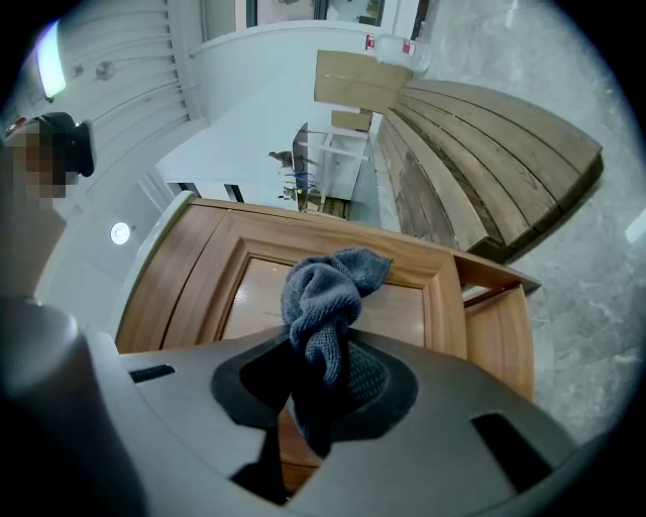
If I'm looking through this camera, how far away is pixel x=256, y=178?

253.3 cm.

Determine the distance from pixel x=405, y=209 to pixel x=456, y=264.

60.2 cm.

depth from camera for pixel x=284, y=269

14.1 cm.

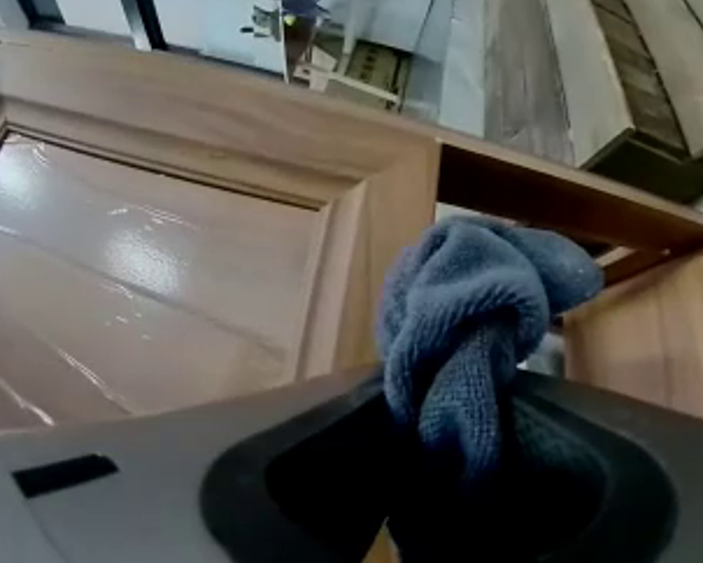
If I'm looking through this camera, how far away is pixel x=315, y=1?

137.9 cm.

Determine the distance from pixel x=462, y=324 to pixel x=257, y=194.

11.3 cm.

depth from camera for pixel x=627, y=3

31.4 cm.

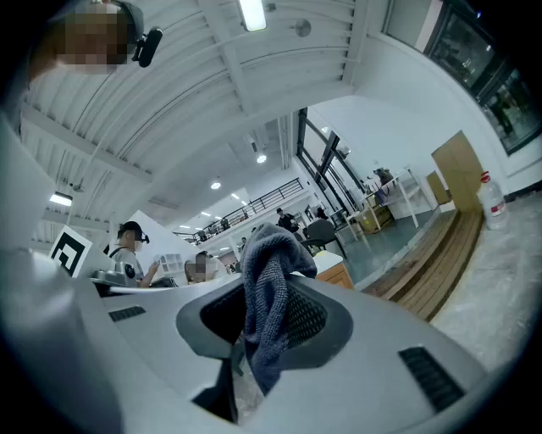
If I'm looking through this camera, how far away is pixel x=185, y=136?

150.2 cm.

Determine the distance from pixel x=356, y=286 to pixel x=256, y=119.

244.1 cm.

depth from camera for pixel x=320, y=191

614.0 cm.

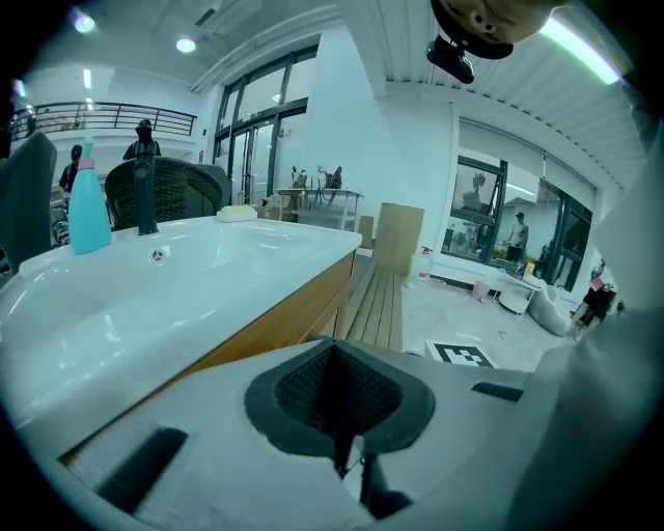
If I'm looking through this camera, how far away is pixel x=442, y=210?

190.0 cm.

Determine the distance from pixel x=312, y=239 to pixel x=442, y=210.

239.1 cm.

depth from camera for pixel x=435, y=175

181.4 cm.

